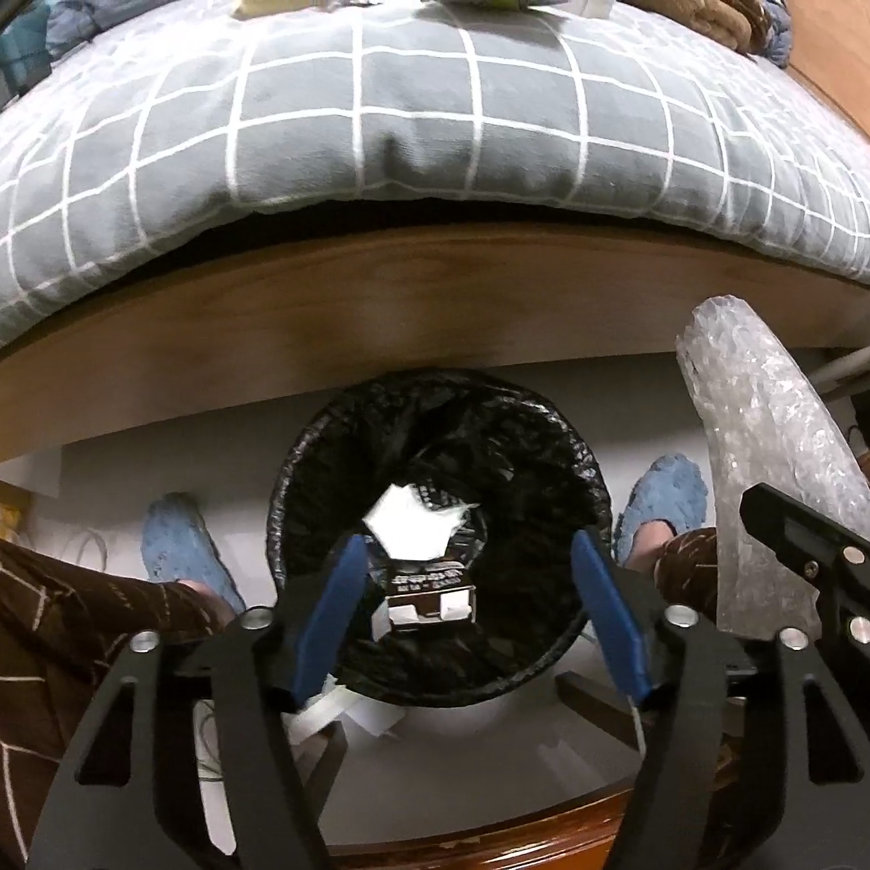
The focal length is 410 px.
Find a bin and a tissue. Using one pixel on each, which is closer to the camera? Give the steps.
Bin: at (312, 480), depth ≈ 33.6 cm
Tissue: at (415, 527), depth ≈ 48.4 cm
Comparison: 33.6 < 48.4
Closer to the camera: bin
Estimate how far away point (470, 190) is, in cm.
15.5
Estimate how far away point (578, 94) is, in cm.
13.1
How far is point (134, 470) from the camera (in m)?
0.515
